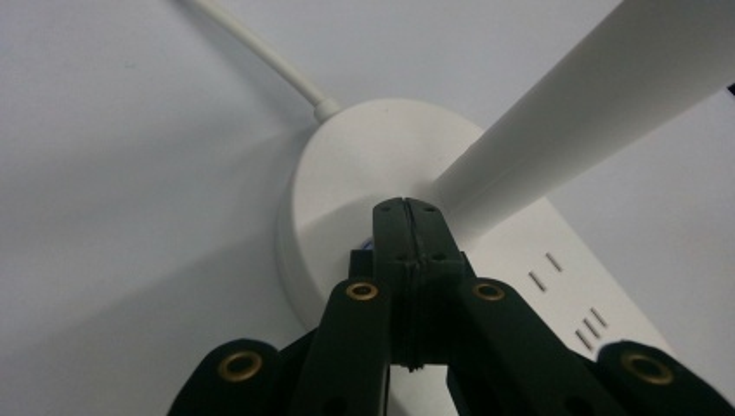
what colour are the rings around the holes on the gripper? brass or gold
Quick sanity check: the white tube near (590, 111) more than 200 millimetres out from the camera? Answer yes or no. No.
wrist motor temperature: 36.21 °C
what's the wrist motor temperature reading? 36.21 °C
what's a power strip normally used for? plugging in several electrical devices
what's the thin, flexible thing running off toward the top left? it's a cord attached to the rounded base.
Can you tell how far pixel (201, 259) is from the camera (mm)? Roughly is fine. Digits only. 118
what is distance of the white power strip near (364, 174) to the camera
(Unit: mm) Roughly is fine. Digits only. 119
